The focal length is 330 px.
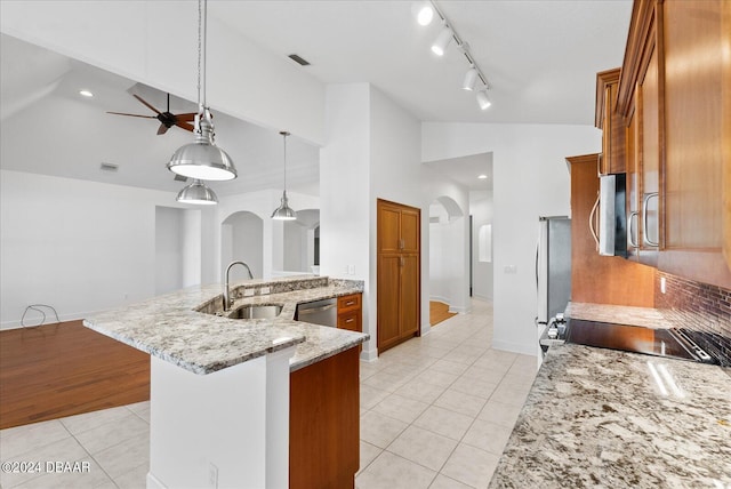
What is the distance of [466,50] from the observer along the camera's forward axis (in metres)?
2.66

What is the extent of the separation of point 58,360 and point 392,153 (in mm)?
4957

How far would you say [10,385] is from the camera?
331 centimetres

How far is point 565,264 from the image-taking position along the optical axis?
3.19 metres

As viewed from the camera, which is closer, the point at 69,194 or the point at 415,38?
the point at 415,38

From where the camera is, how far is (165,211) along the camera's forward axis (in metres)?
8.69

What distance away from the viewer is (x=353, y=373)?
5.74 ft

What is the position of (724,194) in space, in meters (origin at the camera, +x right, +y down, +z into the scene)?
(0.49, -0.07, 0.45)

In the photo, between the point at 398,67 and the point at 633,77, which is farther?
the point at 398,67

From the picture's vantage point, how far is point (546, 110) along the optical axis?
3.62 metres

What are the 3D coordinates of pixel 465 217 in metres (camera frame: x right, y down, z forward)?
(2.10, -0.56, 6.91)

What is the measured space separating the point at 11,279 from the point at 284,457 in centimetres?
715

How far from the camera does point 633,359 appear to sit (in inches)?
51.4

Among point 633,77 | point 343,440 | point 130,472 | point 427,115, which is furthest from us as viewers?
point 427,115

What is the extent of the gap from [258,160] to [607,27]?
5.91 m

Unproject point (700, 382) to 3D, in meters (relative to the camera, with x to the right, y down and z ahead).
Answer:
(1.09, 0.45, 1.07)

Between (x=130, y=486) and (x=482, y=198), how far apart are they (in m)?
8.37

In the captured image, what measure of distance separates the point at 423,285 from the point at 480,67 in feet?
10.7

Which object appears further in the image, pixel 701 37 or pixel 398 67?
pixel 398 67

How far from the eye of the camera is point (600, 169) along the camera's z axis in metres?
2.08

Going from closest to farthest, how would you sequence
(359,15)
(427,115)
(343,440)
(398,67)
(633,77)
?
(633,77) → (343,440) → (359,15) → (398,67) → (427,115)

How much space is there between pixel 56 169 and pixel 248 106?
5189 mm

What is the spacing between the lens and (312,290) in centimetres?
391
